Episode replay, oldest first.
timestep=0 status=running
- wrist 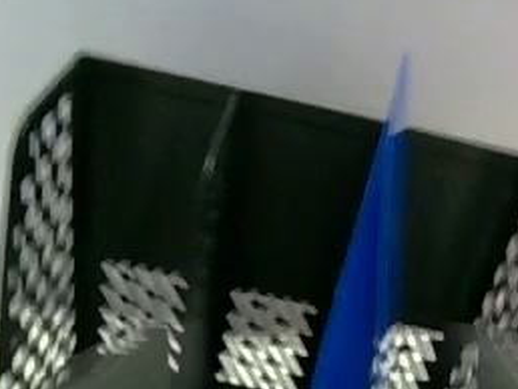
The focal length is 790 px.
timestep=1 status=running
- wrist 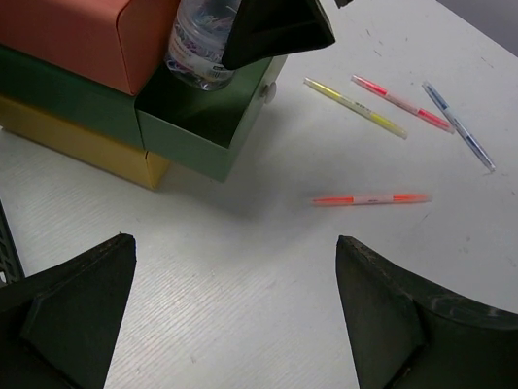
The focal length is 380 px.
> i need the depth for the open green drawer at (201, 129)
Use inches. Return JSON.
{"answer_in": 11.6}
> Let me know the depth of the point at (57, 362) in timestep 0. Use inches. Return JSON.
{"answer_in": 18.6}
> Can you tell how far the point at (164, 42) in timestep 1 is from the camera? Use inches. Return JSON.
{"answer_in": 11.8}
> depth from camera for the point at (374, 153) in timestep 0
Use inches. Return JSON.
{"answer_in": 16.2}
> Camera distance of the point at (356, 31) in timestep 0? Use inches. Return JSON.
{"answer_in": 21.3}
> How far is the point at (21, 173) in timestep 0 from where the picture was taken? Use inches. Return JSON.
{"answer_in": 15.0}
